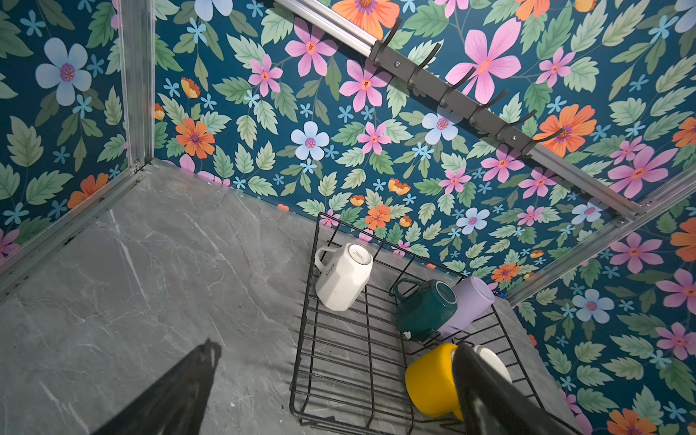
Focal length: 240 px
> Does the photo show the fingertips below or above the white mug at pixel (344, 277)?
In the photo, the fingertips are below the white mug at pixel (344, 277).
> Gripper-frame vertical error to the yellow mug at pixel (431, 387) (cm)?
In the end effector's frame, the vertical correction needed to align with the yellow mug at pixel (431, 387) is 30.0cm down.
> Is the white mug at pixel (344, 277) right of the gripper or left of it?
Looks like right.
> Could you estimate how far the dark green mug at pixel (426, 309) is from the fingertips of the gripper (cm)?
Distance is 41.8cm.
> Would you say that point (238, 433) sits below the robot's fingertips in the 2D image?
Yes.
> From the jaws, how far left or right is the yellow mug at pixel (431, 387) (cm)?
Best guess: 15.6cm to the right.
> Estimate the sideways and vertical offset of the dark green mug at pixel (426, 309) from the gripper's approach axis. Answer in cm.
The gripper should go 17.9cm to the right and 25.8cm down.
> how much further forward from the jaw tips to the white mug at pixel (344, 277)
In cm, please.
Roughly 27.3cm ahead of the tips.
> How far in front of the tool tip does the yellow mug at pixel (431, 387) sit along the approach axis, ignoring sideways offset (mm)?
I'd say 165mm.
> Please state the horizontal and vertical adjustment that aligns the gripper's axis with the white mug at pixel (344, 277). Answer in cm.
Aligning the claw with the white mug at pixel (344, 277) in the gripper's own frame takes 2.2cm to the right and 18.3cm down.
